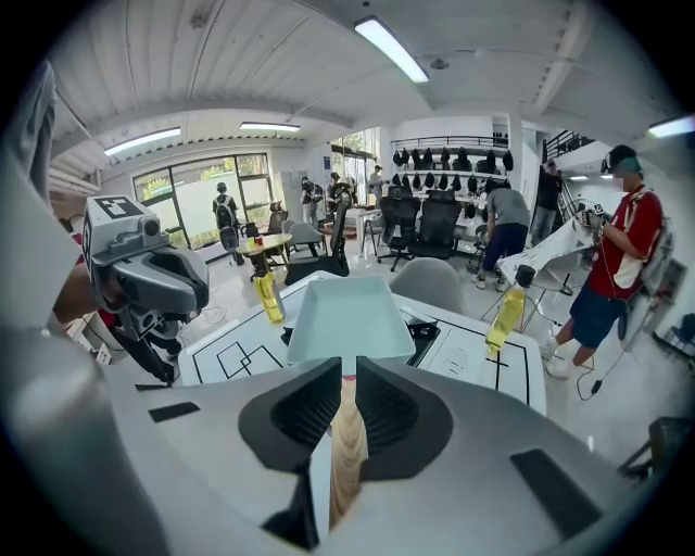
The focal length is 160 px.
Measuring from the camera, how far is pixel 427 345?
25.2 cm

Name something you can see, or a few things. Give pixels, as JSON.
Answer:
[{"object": "pale blue tray", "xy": [348, 314]}]

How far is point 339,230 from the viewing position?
123.3cm

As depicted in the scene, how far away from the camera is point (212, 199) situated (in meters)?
3.201

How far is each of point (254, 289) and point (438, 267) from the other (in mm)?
2270

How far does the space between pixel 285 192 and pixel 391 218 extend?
3231mm

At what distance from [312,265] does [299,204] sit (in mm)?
3654

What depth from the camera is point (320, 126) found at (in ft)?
10.102

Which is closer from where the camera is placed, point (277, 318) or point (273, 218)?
point (277, 318)

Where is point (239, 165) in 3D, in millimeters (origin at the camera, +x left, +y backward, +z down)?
(2879, -3358, -2938)

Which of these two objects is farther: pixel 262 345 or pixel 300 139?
pixel 300 139

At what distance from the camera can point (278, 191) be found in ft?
12.941

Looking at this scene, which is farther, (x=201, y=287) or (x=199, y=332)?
(x=199, y=332)

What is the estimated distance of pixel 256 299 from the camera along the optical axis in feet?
6.358

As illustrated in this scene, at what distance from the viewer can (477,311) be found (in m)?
1.452

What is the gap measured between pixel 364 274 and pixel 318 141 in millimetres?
4113

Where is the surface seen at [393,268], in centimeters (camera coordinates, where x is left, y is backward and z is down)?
(-64.2, -230.8, -11.9)

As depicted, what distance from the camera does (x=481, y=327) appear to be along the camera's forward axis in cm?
35.6
